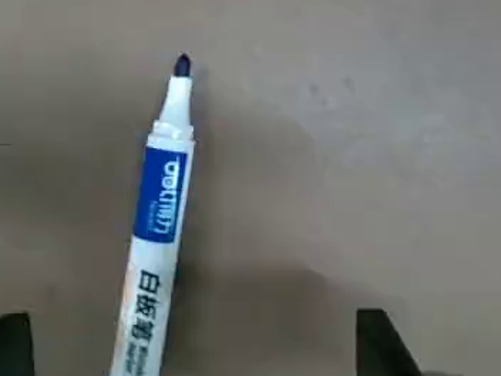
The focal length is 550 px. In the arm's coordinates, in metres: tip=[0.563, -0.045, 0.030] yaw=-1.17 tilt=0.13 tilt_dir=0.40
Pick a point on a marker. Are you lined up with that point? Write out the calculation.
Marker: at (153, 234)
Where the gripper would land: (203, 290)
Gap right in the image ~ -0.015 m
Gap up in the image ~ 0.021 m
Image right, in the arm's axes = (cos(yaw), sin(yaw)) = (cos(-1.17), sin(-1.17)) = (0.390, -0.921)
Image up, in the arm's axes = (-sin(yaw), cos(yaw)) = (0.921, 0.390)
Move = gap right * image right + gap up * image up = -0.015 * (0.390, -0.921) + 0.021 * (0.921, 0.390) = (0.013, 0.022) m
New position = tip + move = (0.563, -0.045) + (0.013, 0.022) = (0.576, -0.023) m
Length of the move = sqrt(0.013**2 + 0.022**2) = 0.026 m
Lined up (within 0.02 m)? 0.026 >= 0.02, so no
